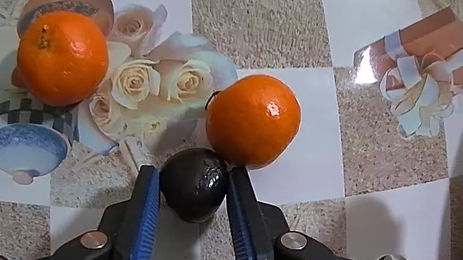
Question: Can you tell how far the tangerine at (x=64, y=51) is from the camera? (Unit: inches) Round it. Return JSON.
Answer: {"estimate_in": 5}

Question: Planning a pinch grasp on the dark round fruit at (x=193, y=179): how wide is it? (Unit: inches) Round it. Return JSON.
Answer: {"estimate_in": 1}

